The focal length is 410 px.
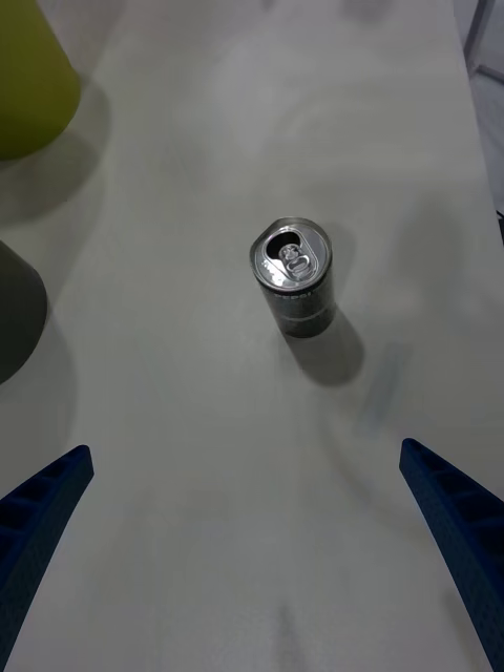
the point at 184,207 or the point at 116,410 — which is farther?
the point at 184,207

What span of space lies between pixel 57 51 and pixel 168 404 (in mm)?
413

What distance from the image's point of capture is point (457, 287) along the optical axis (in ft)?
1.104

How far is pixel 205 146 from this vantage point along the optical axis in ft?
1.434

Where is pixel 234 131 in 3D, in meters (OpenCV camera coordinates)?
(-0.017, -0.219, 0.435)

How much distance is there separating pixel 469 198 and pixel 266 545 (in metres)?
0.334

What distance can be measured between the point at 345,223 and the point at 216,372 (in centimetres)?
17.8

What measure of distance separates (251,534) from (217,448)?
7.0 cm

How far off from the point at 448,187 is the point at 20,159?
478 mm

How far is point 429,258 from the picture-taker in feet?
1.144

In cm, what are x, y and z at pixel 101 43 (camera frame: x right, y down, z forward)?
(-19.1, -37.8, 52.3)

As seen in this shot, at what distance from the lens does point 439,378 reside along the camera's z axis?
1.044 ft

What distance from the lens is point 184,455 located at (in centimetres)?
34.4

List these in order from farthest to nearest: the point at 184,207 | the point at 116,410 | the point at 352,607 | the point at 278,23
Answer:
the point at 278,23
the point at 184,207
the point at 116,410
the point at 352,607

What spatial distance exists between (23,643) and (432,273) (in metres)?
0.448

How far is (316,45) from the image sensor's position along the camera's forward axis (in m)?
0.447

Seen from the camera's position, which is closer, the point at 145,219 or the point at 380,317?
the point at 380,317

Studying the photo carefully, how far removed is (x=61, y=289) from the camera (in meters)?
0.422

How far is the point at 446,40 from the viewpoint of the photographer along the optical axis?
41.3 centimetres

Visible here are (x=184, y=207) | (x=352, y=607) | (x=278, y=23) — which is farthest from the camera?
(x=278, y=23)

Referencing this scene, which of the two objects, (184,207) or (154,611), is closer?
(154,611)

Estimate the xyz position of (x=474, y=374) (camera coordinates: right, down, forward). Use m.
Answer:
(0.171, 0.028, 0.314)

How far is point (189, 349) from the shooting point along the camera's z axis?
0.371 meters
